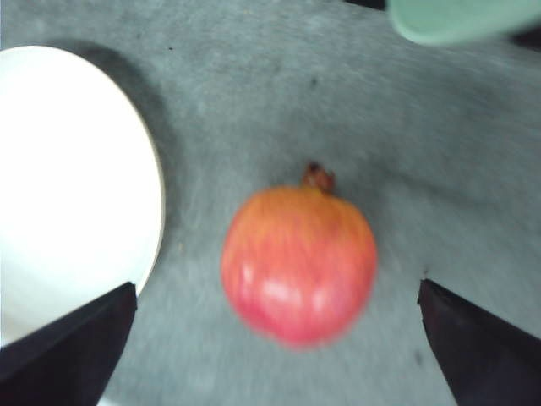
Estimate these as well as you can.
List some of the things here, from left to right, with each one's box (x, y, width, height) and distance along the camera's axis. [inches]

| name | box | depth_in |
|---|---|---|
| white plate | [0, 47, 164, 297] | 10.6 |
| red pomegranate | [221, 163, 156, 185] | 6.4 |
| white plate | [388, 0, 153, 45] | 5.6 |

